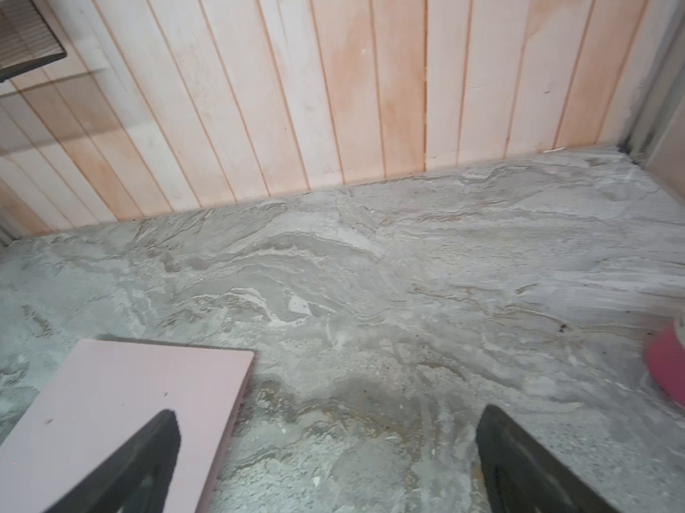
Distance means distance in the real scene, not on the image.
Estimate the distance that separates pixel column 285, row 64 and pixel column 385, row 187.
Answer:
Approximately 21.8 centimeters
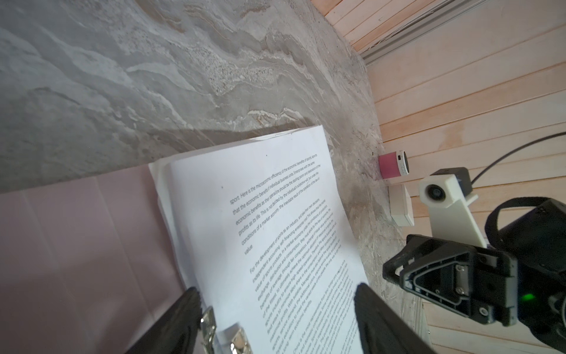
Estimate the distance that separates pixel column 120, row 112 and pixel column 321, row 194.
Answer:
Approximately 19.1 centimeters
